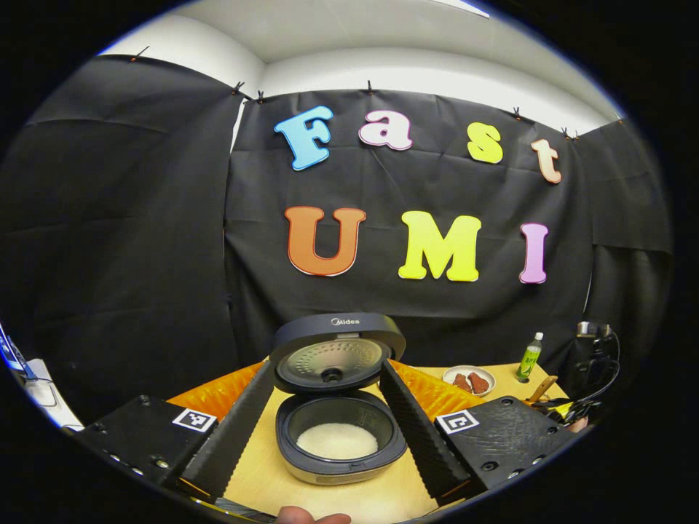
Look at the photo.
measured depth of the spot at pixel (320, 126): 0.821 m.
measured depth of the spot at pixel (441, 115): 0.759 m.
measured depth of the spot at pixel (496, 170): 0.767 m.
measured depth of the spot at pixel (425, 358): 0.846 m.
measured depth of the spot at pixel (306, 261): 0.885 m.
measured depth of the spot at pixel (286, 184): 0.864 m.
